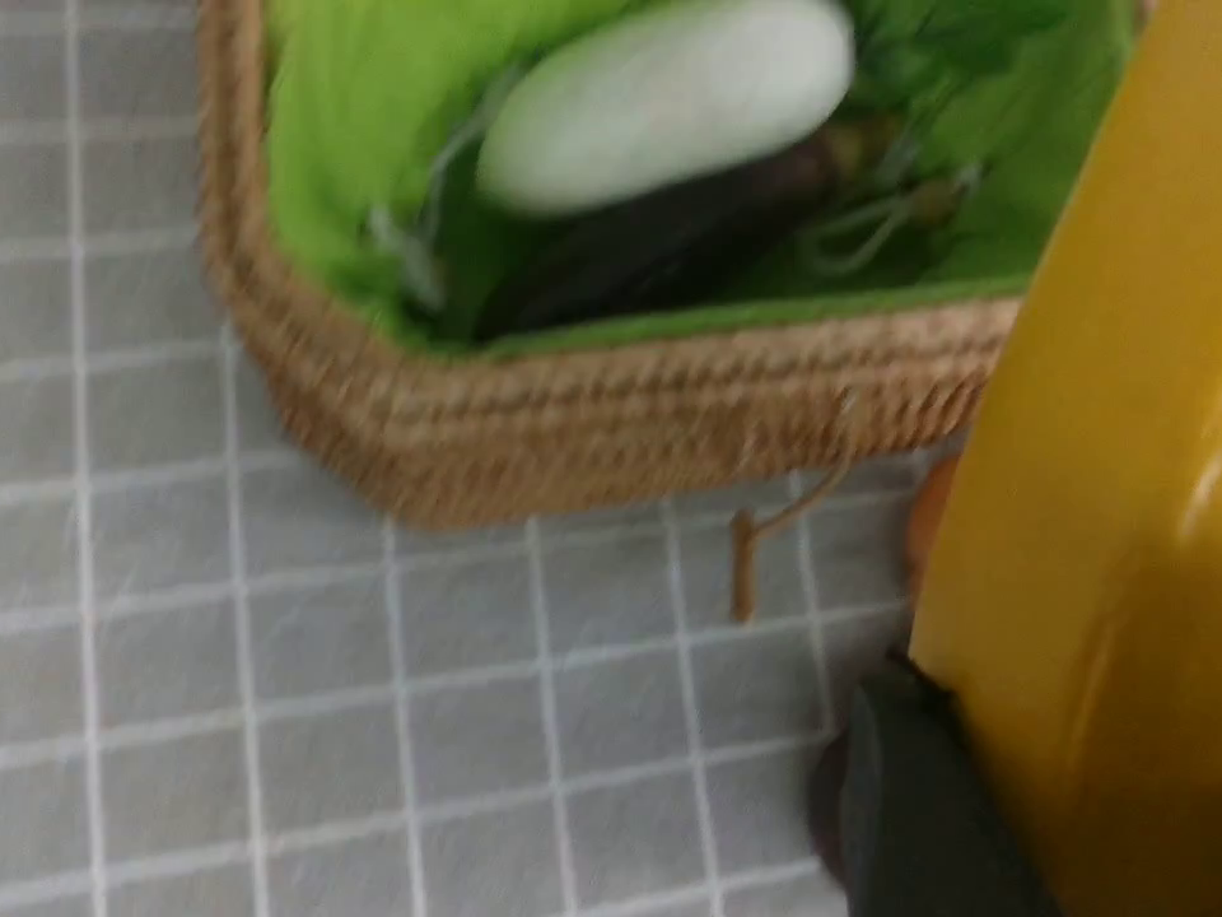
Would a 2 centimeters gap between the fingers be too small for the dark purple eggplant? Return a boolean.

true

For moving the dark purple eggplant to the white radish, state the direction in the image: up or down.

up

